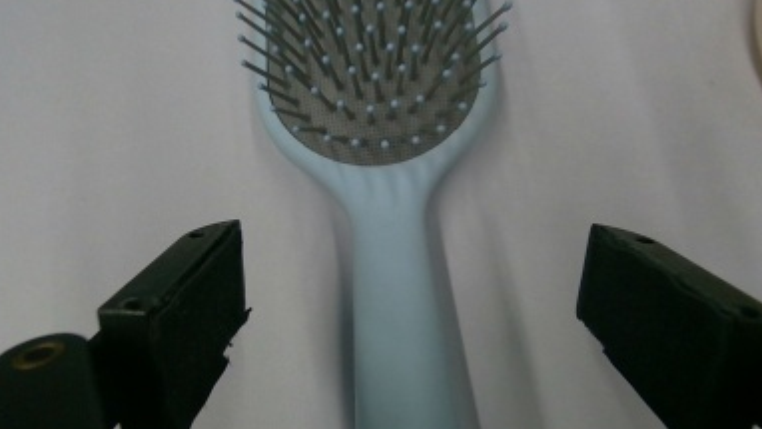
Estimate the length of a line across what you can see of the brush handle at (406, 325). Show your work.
Physical size ~ 2.2 cm
Edge pixels: (356, 329), (448, 323)
Apparent size = sqrt((448 - 356)**2 + (329 - 323)**2) = 92 px
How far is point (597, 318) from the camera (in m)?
0.088
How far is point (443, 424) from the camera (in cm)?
9.0
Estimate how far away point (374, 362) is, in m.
0.111
